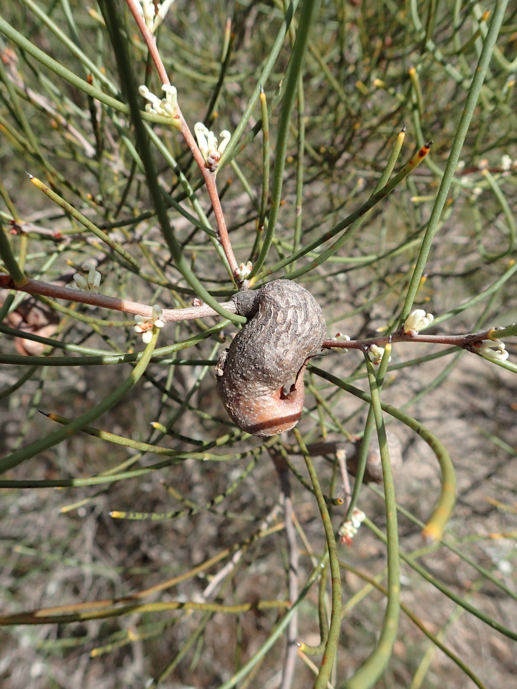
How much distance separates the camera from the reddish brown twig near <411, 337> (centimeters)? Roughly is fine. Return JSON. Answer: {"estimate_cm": 8}
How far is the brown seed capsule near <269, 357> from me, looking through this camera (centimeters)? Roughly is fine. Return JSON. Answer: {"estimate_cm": 8}
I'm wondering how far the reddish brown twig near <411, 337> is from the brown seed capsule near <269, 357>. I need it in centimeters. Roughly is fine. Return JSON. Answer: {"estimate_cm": 2}
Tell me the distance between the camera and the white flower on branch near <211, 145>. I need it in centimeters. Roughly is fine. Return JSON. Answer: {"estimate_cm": 9}
